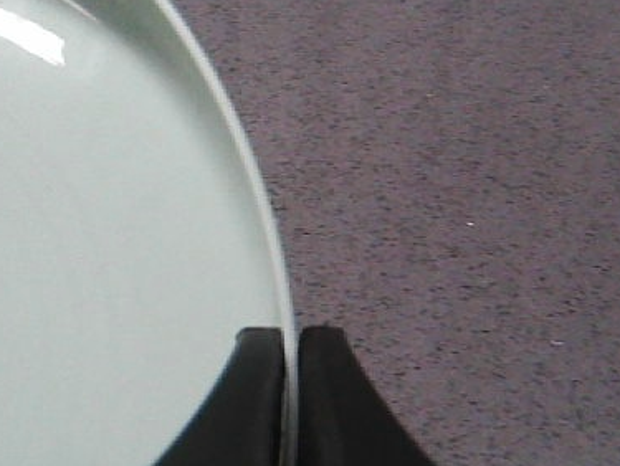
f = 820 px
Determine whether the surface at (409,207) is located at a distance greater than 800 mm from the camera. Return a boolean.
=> False
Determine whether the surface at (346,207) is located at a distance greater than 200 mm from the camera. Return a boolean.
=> True
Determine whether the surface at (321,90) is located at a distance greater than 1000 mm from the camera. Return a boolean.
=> False
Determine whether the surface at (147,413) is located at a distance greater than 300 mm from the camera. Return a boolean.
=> False
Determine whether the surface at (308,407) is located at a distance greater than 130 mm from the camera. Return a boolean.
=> False
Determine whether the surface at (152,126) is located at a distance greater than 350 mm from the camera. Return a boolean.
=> False
